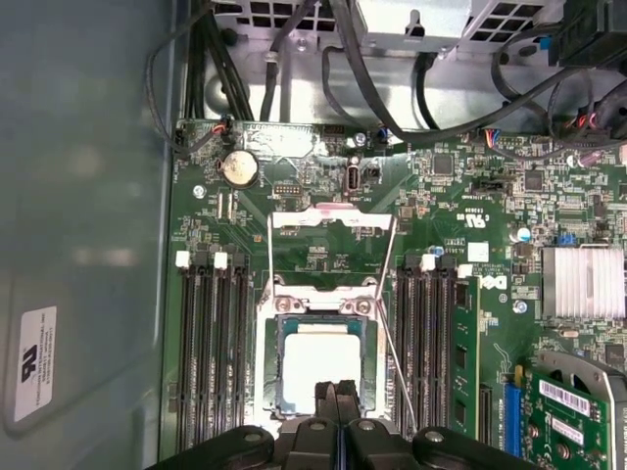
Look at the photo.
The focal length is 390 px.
Input: Is the cpu at 322,355 less than 4 inches out from the lens? True or false?
Output: False
Input: Depth to pixel 528,164, please. (Unit: inches) Use a full sentence.
Output: The depth of pixel 528,164 is 9.5 inches.
Input: From where this photo was taken, how far away is pixel 217,62? (Unit: inches) Use a full sentence.
Output: Pixel 217,62 lies at roughly 9.6 inches from the camera.
Input: How far away from the viewer does pixel 52,431 sit? (Unit: inches) Use a full sentence.
Output: The photo places pixel 52,431 at a depth of 4.8 inches.
Input: distance the cpu at 322,355 and pixel 423,451
(Unit: inches) Use a full sentence.
Output: The actual distance between the cpu at 322,355 and pixel 423,451 is close to 4.6 inches.
Input: What's the distance to pixel 238,19 from the camera position? (Unit: inches) Use a full sentence.
Output: The z-distance from the camera to pixel 238,19 is 9.3 inches.
Input: 5 inches: is pixel 608,174 farther than that from the camera? True or false?
Output: True
